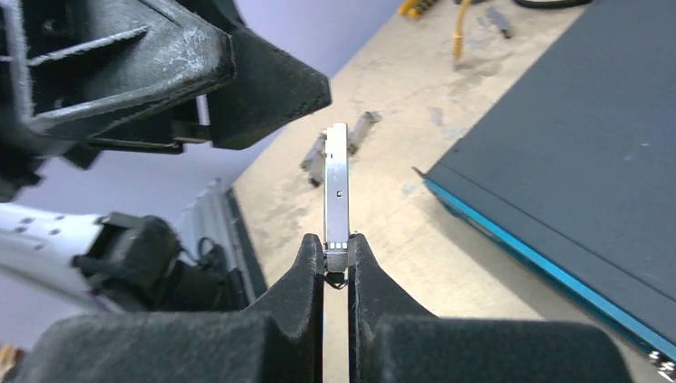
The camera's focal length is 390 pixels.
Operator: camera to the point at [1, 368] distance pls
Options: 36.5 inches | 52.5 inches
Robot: 36.5 inches
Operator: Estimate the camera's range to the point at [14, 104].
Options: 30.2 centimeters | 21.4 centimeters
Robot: 21.4 centimeters
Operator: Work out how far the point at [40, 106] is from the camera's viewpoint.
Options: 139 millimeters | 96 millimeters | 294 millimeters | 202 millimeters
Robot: 139 millimeters
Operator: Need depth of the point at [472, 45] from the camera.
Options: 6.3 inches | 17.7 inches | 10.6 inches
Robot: 17.7 inches
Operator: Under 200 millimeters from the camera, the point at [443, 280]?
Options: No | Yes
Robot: No
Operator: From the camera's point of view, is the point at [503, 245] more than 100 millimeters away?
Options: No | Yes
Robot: Yes
